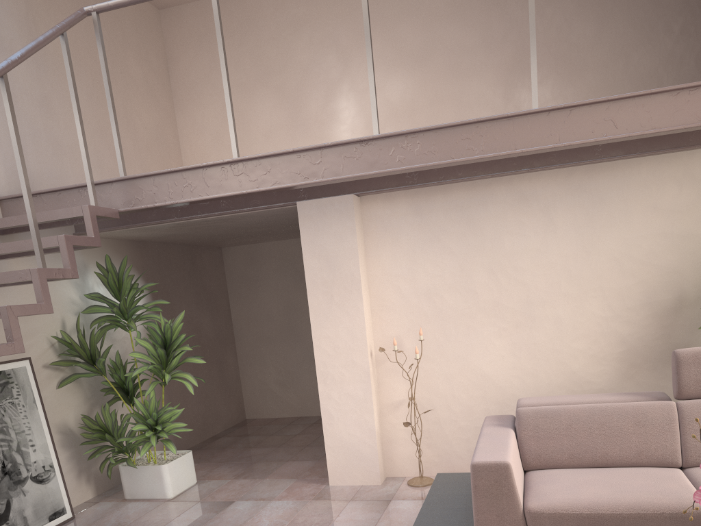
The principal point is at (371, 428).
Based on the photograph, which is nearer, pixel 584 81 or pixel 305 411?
pixel 584 81

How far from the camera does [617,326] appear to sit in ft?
13.4

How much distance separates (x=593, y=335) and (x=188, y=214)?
303 cm

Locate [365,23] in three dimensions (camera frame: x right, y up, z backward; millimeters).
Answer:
(-30, 2193, -3359)

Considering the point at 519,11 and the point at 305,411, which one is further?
the point at 305,411

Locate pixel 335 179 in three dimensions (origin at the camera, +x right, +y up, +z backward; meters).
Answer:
(-0.21, 1.44, -3.57)

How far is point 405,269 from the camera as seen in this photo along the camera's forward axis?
4.32 meters

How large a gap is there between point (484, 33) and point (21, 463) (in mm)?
5145

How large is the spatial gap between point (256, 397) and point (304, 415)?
644mm

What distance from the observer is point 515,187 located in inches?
158

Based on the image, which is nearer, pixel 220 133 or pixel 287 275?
pixel 220 133

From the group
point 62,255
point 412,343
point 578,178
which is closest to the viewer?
point 62,255

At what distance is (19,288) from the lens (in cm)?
431

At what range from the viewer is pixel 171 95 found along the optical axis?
6247 millimetres

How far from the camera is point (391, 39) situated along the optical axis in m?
5.65

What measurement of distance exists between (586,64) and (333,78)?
89.3 inches

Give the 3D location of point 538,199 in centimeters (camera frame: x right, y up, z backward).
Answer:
(108, 148, -401)

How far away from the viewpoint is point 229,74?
608 centimetres

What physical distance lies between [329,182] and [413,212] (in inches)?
31.5

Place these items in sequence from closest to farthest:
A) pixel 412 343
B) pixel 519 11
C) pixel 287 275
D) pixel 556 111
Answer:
pixel 556 111 < pixel 412 343 < pixel 519 11 < pixel 287 275

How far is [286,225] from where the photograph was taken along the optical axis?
5552 mm

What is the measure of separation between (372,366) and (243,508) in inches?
53.4

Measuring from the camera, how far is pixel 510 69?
5476mm
